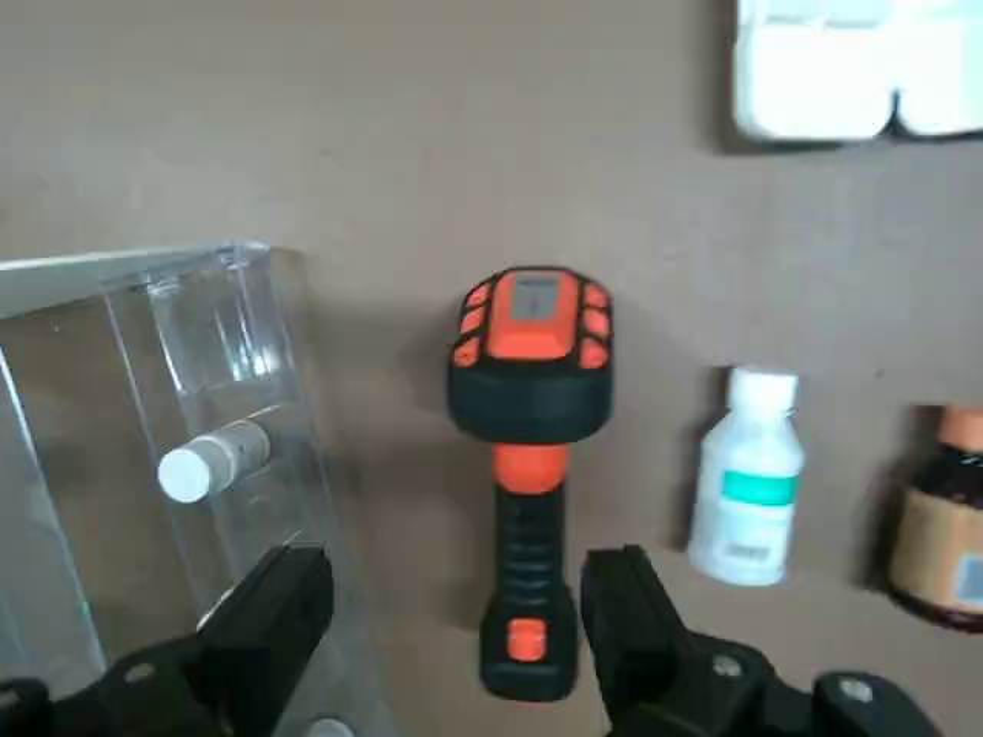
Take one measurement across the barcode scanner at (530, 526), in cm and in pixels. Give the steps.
Real span: about 19.7 cm
Endpoints: (530, 267), (530, 700)
Span in the image = 700 - 267 = 433 px
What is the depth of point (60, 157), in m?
0.32
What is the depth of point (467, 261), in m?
0.31
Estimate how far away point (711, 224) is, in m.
0.29
